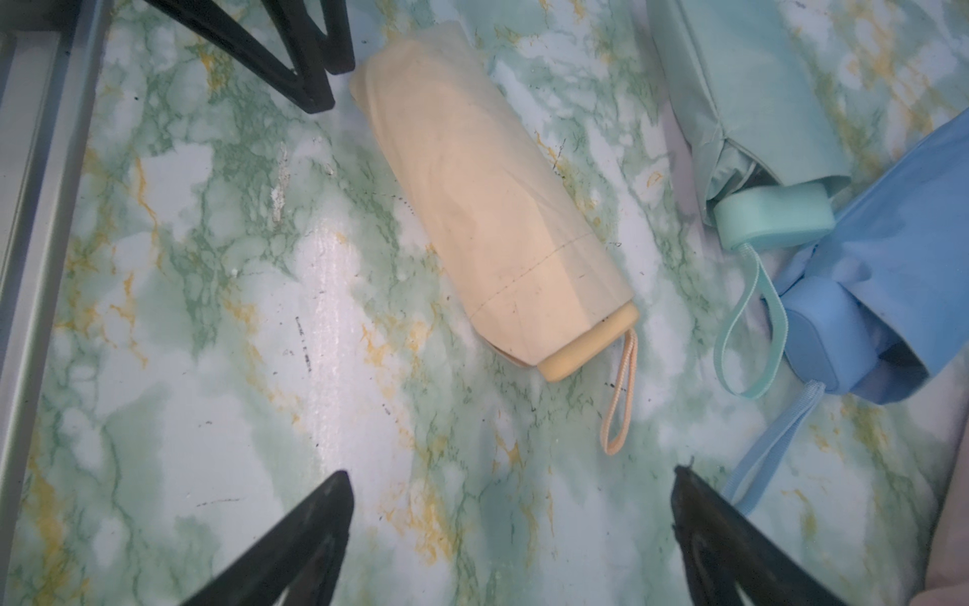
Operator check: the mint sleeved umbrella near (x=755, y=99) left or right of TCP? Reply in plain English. It's right for the mint sleeved umbrella near (x=755, y=99).
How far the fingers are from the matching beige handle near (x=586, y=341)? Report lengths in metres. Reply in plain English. 0.068 metres.
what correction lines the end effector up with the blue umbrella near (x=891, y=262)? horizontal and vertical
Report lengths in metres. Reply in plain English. 0.180 metres to the right and 0.031 metres up, roughly.
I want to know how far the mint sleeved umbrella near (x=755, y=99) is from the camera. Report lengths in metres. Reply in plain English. The depth is 0.162 metres.
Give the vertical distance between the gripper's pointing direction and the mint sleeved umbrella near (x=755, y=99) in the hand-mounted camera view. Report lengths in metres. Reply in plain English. Roughly 0.094 metres up.
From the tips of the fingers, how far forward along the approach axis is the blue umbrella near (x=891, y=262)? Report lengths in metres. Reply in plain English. 0.086 metres more.
